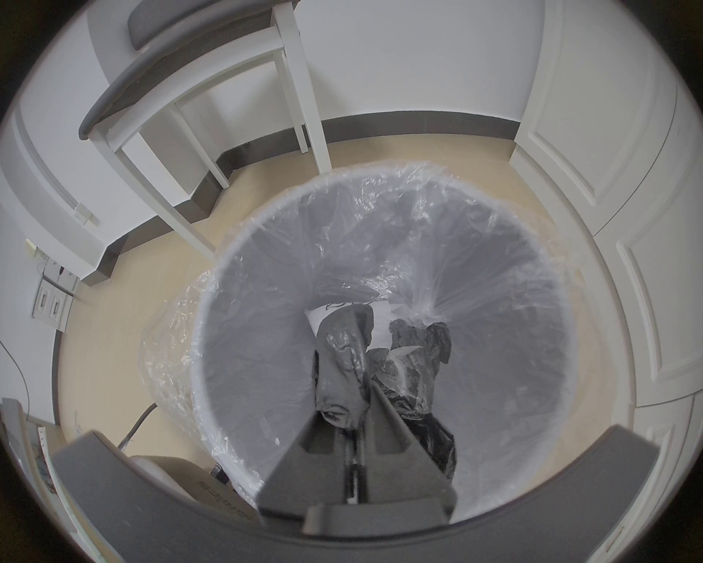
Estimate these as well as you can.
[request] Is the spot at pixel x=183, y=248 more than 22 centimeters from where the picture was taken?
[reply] yes
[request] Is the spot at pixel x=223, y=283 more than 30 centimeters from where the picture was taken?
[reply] no
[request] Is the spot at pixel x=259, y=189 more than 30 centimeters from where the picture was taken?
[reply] yes
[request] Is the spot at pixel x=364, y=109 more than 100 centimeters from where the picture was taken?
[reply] no
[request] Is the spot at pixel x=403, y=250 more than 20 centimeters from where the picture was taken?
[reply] no
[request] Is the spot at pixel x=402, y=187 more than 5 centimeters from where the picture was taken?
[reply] yes
